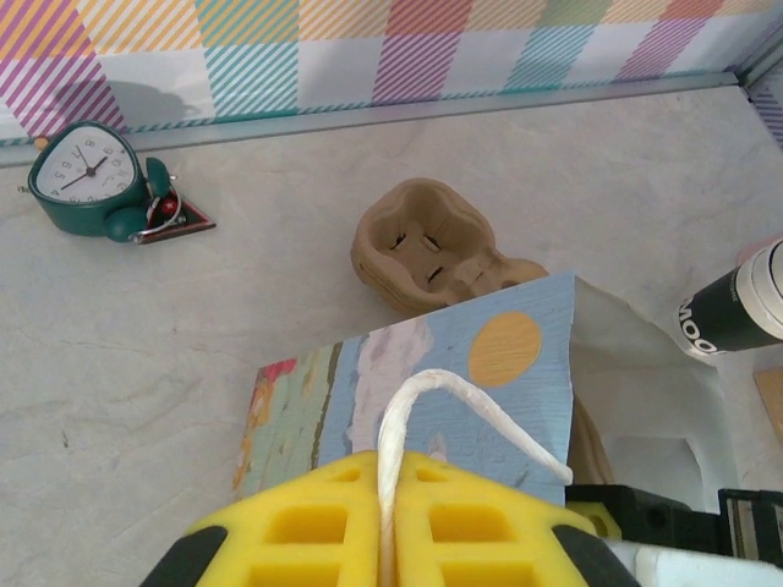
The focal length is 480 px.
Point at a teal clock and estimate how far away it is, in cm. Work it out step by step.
Pixel: (88, 182)
Opposite edges: (68, 231), (126, 143)
Size in the image = sqrt((126 - 68)^2 + (231 - 143)^2) = 105 px
Actual size: about 9.0 cm
Distance = focal length * actual size / size in the image = 480 * 9.0 / 105 = 41.1 cm
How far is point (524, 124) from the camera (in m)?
0.578
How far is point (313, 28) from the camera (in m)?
0.448
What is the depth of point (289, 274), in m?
0.450
